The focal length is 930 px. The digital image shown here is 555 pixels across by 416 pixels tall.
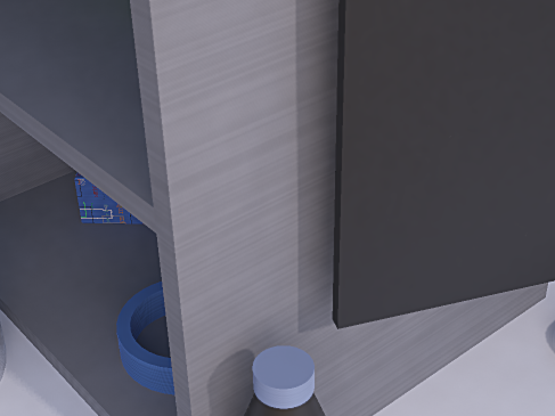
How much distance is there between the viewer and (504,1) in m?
0.406

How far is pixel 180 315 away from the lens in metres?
0.443

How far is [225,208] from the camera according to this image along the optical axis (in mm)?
431

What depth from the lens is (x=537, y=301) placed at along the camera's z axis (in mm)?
698

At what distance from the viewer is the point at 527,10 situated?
1.352 ft

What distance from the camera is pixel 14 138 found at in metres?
0.782
